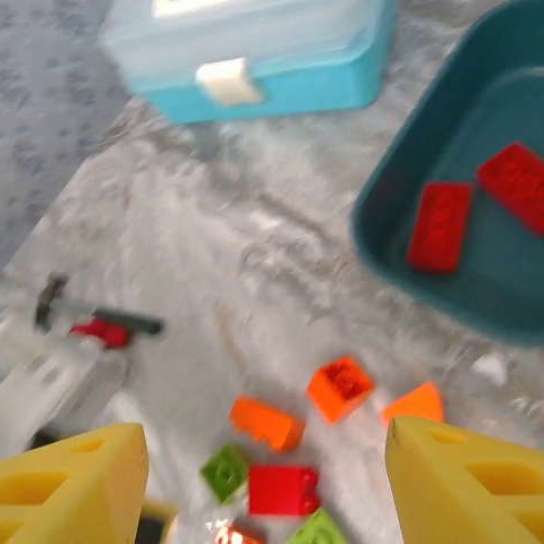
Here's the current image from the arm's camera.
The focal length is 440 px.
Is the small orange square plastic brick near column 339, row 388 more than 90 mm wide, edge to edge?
No.

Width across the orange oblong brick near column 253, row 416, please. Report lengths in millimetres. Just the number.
25

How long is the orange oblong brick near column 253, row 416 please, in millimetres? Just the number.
54

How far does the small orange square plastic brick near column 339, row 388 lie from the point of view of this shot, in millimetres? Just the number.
313

